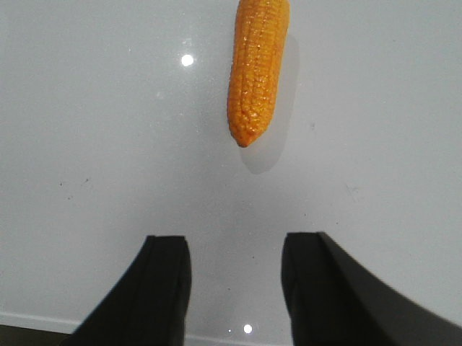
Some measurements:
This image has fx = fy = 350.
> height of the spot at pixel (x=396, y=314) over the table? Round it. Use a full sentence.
The spot at pixel (x=396, y=314) is 22 centimetres above the table.
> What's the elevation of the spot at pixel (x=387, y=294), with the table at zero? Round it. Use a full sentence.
Relative to the table, the height of the spot at pixel (x=387, y=294) is 21 centimetres.
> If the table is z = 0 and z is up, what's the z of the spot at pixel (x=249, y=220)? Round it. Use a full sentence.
Measured up from the table, the spot at pixel (x=249, y=220) is at 0 centimetres.
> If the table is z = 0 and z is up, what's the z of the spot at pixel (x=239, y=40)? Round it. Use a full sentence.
Relative to the table, the height of the spot at pixel (x=239, y=40) is 4 centimetres.
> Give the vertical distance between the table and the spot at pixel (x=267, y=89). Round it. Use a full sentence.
Measured up from the table, the spot at pixel (x=267, y=89) is at 4 centimetres.
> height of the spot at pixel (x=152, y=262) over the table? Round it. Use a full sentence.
The spot at pixel (x=152, y=262) is 20 centimetres above the table.
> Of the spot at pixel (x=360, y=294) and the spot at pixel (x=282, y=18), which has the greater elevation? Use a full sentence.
Of the spot at pixel (x=360, y=294) and the spot at pixel (x=282, y=18), the spot at pixel (x=360, y=294) is higher.
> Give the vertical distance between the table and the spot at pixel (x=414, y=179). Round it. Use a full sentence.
Relative to the table, the height of the spot at pixel (x=414, y=179) is 0 centimetres.
